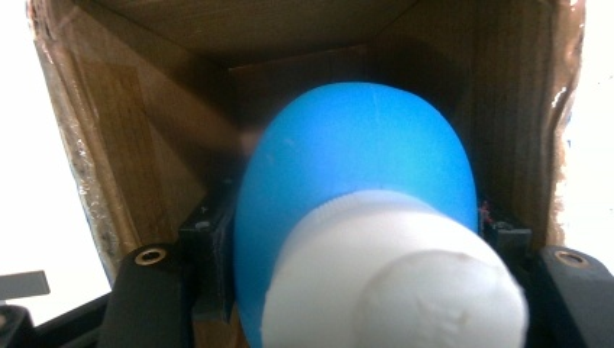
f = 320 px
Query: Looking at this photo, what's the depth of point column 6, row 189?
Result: 24 centimetres
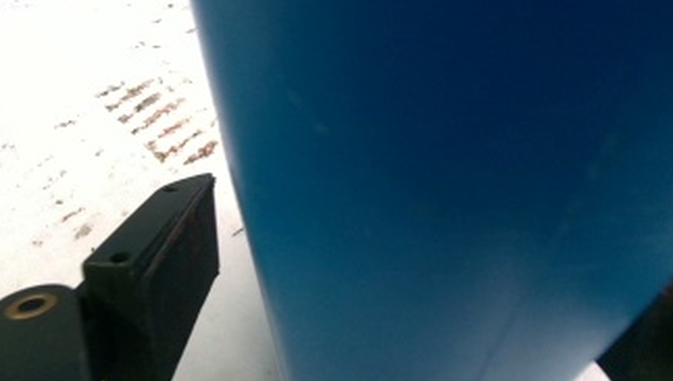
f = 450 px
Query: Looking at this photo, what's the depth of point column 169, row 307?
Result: 7 centimetres
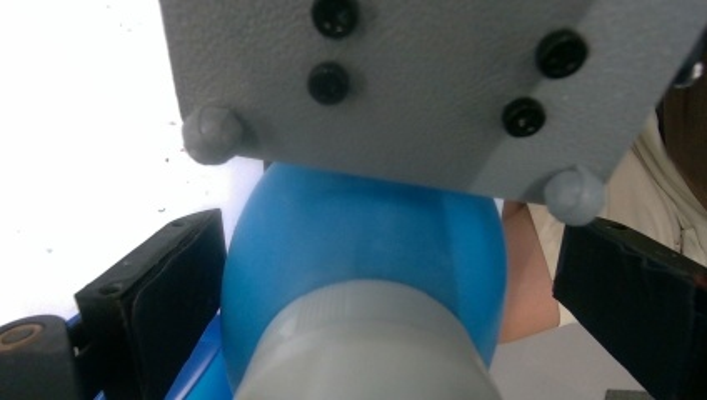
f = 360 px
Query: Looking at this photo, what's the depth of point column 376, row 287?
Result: 7 centimetres
